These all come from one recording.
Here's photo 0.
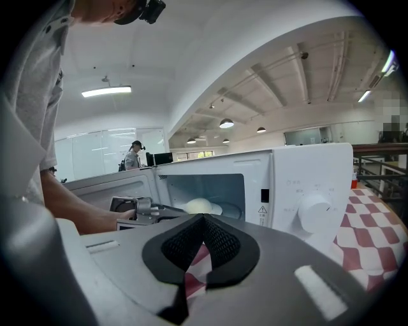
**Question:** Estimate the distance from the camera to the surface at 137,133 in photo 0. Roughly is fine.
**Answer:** Roughly 2.6 m

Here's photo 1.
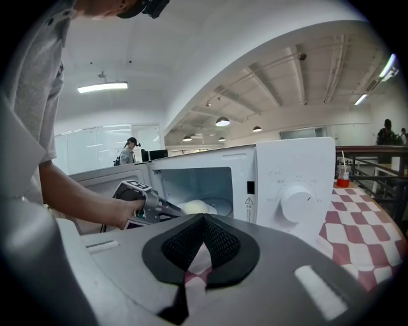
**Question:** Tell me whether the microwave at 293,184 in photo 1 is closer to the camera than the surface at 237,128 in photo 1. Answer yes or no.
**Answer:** Yes

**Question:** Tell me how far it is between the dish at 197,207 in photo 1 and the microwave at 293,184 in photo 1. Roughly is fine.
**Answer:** Roughly 0.3 m

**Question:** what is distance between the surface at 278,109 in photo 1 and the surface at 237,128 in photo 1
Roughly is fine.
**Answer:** Roughly 2.5 m

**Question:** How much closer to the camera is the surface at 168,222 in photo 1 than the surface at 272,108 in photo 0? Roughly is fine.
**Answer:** 4.0 m

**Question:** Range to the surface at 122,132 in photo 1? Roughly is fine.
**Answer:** Roughly 2.3 m

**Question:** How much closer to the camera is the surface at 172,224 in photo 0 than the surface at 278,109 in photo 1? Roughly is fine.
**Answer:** 3.8 m

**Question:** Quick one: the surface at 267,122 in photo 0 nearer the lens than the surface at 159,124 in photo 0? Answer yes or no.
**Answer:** No

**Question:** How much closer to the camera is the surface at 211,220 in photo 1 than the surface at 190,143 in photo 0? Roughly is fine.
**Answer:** 5.1 m

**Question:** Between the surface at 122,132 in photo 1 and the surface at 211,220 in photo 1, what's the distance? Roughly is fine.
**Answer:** Roughly 3.5 m

